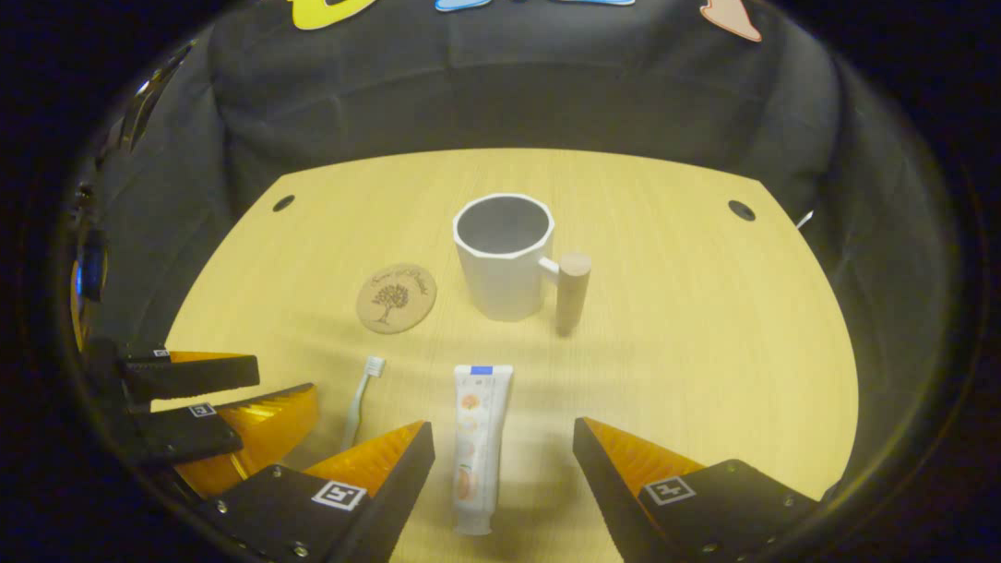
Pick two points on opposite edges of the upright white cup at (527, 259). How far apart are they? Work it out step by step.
Actual span ≈ 8.9 cm
Endpoints: (457, 248), (588, 270)
Apparent span = √((588 - 457)² + (270 - 248)²) = 133 px
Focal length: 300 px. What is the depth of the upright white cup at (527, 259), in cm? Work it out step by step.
Distance = focal length × actual span / apparent span = 300 × 8.9 / 133 = 20.1 cm
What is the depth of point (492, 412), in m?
0.204
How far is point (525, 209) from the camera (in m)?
0.228
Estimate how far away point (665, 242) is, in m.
0.316
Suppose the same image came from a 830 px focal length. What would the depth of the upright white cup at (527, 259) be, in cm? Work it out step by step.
Distance = focal length × actual span / apparent span = 830 × 8.9 / 133 = 55.5 cm
